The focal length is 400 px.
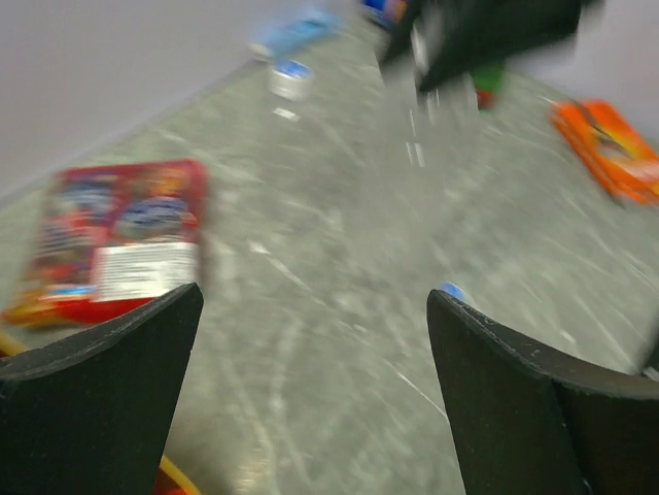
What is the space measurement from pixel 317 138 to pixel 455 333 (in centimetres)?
54.3

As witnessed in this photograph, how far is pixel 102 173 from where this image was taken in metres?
0.502

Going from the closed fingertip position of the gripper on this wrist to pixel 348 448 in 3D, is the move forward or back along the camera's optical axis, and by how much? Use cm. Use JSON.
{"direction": "forward", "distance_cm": 24.5}

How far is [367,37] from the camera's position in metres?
0.772

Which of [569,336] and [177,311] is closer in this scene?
[177,311]

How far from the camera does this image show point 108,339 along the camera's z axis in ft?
0.307

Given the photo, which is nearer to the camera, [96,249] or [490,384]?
[490,384]

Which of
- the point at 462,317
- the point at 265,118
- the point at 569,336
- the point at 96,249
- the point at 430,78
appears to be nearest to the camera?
the point at 462,317

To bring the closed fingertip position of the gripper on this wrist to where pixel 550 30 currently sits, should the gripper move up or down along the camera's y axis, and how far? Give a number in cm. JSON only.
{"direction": "up", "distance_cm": 12.2}

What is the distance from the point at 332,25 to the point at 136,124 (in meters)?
0.405

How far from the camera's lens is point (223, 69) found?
68.3cm

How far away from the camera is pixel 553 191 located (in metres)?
0.587

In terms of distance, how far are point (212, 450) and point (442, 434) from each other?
22.8 cm

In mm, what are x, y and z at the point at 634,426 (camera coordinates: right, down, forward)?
(39, 22, 50)

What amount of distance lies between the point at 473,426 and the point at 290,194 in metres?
0.481

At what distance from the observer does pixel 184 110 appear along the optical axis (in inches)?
25.12

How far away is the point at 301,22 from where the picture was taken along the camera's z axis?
73.8 centimetres

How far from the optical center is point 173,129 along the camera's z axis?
61.4 cm

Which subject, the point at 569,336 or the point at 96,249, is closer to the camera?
the point at 96,249

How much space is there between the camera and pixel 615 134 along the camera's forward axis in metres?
0.626

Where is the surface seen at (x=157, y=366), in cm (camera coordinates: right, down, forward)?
(-4.9, 3.3, 11.5)

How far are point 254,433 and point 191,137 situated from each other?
0.431 m

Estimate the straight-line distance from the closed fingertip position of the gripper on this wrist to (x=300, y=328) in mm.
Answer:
316

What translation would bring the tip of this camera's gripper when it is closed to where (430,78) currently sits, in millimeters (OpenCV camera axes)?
(56, -100, 45)

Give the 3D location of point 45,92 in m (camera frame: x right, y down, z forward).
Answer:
(-0.350, -0.196, 0.495)

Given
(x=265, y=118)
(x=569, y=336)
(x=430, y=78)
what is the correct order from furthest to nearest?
1. (x=265, y=118)
2. (x=569, y=336)
3. (x=430, y=78)

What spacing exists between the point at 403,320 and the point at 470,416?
37.0 centimetres
